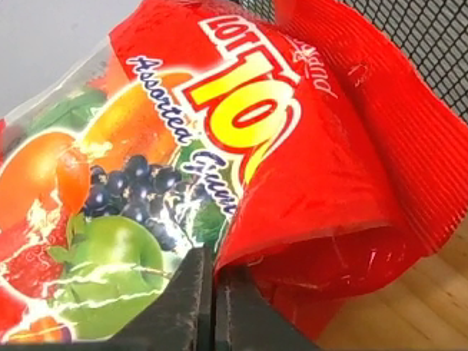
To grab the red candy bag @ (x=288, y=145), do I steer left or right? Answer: right
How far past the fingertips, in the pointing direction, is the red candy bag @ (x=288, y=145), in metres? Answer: 0.016 m
